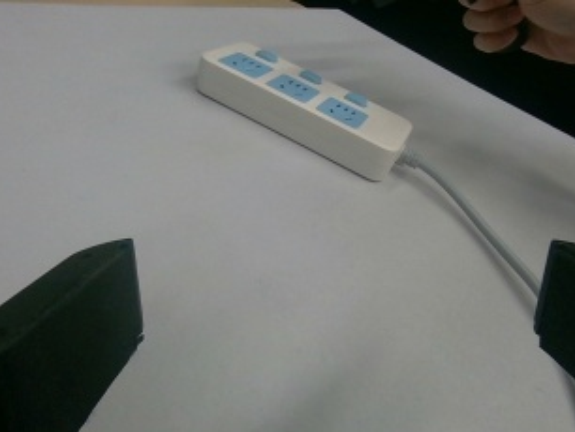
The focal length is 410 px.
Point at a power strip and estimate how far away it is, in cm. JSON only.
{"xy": [318, 113], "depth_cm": 28.9}
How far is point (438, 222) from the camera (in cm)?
28.7
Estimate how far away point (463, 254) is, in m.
0.268
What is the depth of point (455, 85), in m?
0.531
